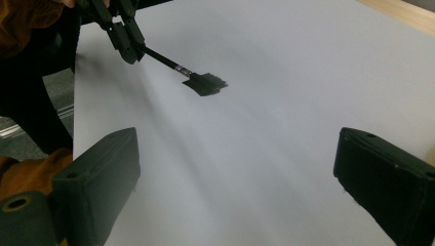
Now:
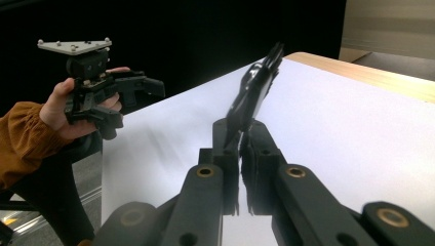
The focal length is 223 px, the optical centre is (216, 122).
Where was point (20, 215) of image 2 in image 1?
[0, 120]
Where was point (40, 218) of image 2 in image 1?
[21, 126]
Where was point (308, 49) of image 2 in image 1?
out of view
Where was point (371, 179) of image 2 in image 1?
[365, 117]
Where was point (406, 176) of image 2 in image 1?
[401, 118]
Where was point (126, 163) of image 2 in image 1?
[103, 73]
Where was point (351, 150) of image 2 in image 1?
[351, 85]
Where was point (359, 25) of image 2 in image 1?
out of view
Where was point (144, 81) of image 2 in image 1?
out of view
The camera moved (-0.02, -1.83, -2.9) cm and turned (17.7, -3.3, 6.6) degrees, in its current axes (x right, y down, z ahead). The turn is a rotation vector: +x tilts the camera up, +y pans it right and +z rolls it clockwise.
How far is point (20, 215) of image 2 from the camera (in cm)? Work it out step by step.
Same point in image 1: (0, 120)
Lens distortion: small
Corrected for the turn = (0, 120) rotated by (-17.7, 3.3, -6.6) degrees = (16, 214)
Disparity in x = 16 - 20 = -4 px, too small to triangulate
Depth ~ 130.5 cm
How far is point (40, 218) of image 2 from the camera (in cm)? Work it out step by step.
Same point in image 1: (21, 126)
Lens distortion: small
Corrected for the turn = (21, 126) rotated by (-17.7, 3.3, -6.6) degrees = (36, 218)
Disparity in x = 36 - 40 = -4 px, too small to triangulate
Depth ~ 125.3 cm
